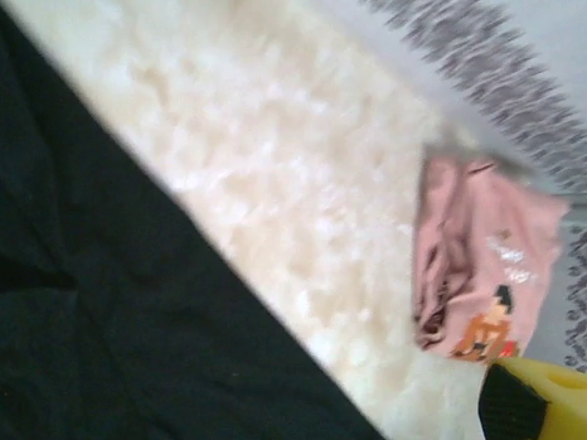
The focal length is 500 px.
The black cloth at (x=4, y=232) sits 153 mm from the gripper's fingertips.
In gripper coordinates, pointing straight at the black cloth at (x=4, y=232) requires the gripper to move down.
